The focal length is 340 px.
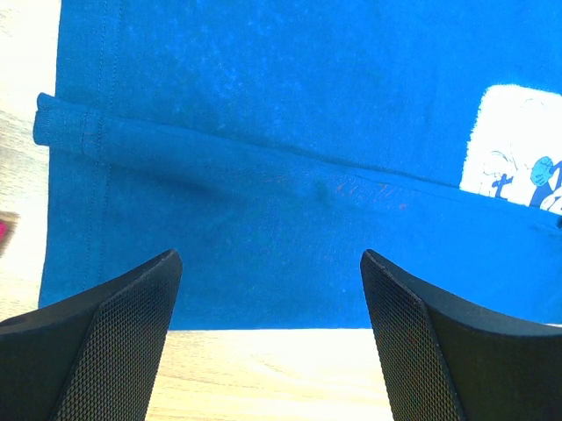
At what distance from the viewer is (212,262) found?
211mm

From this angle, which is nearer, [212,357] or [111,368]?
[111,368]

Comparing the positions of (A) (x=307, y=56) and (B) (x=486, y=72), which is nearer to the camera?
(A) (x=307, y=56)

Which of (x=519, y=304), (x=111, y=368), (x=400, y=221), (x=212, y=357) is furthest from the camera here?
(x=519, y=304)

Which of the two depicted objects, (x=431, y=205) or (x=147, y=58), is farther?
(x=431, y=205)

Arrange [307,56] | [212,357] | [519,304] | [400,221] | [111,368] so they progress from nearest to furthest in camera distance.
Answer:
[111,368] < [307,56] < [212,357] < [400,221] < [519,304]

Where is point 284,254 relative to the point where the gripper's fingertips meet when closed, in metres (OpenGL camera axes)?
(0.007, -0.008, -0.076)

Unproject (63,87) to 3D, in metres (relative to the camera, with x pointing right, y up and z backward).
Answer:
(-0.108, 0.063, -0.167)

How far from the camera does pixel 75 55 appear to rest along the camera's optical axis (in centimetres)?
16.5

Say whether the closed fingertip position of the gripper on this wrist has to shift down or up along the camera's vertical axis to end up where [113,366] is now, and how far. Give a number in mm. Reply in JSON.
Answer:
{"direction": "down", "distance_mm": 22}

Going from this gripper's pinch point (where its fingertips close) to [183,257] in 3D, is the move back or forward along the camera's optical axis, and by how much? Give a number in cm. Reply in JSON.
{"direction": "forward", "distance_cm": 5.6}

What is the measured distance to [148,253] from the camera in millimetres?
198

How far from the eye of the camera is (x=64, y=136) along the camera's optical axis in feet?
0.563

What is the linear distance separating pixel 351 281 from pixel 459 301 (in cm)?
16.1

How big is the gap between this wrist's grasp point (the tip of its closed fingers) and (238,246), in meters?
0.069

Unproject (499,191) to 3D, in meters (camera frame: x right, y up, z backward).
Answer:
(0.174, 0.019, -0.274)

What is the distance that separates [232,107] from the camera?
0.194 m

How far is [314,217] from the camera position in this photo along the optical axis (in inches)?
8.92

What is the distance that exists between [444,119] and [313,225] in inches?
4.77

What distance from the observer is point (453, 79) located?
0.237 m

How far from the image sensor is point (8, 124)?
0.164m

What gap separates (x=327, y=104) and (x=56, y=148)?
15.1 cm

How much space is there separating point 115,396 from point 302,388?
192 mm

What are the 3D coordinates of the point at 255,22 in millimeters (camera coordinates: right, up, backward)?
(-15, 106, -188)

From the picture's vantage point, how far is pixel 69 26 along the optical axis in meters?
0.162

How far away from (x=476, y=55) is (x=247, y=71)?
165mm
